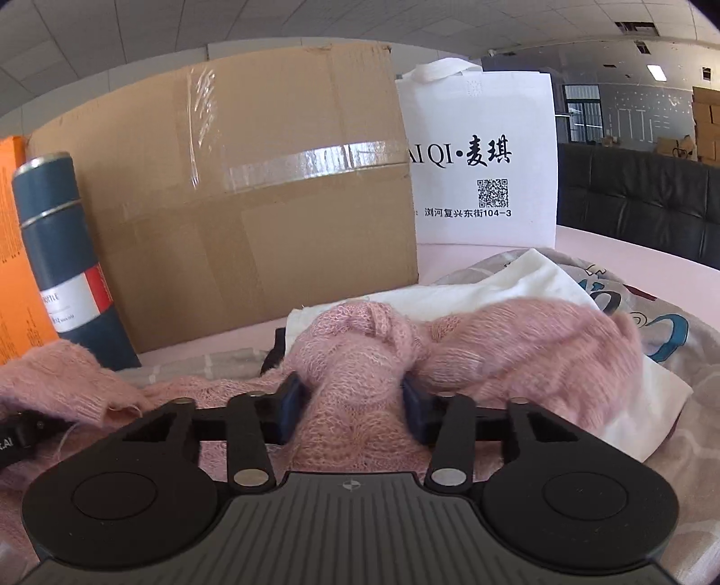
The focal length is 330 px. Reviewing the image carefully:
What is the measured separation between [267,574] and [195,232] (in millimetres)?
308

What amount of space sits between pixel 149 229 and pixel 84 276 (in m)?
0.08

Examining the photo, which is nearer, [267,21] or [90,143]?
[90,143]

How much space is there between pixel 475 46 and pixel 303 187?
545.7cm

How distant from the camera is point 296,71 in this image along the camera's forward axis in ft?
0.88

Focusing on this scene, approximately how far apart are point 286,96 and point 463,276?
9.54 inches

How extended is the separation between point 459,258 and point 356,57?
0.941 feet

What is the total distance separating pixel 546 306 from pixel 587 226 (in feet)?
4.41

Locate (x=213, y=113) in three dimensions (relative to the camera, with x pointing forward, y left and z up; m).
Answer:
(0.259, 0.125, 0.173)

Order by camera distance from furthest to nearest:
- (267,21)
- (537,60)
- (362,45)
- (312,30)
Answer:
(537,60)
(312,30)
(267,21)
(362,45)

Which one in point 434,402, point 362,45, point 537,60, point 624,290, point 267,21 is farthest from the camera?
point 537,60

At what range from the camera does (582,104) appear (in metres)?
4.11

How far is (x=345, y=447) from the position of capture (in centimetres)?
9.8

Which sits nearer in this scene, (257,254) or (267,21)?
(257,254)

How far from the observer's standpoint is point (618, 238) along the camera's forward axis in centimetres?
97.7

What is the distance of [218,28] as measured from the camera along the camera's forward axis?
2.45 meters

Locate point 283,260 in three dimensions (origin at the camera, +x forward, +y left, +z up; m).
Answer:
(0.330, 0.065, 0.039)

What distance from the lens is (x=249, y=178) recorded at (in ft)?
0.95

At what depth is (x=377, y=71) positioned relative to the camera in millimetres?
286

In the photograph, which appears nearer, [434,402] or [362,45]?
[434,402]

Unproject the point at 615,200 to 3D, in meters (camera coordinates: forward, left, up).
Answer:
(0.971, -1.050, 0.388)

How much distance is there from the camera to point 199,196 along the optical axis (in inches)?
11.10

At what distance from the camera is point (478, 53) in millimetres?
4114
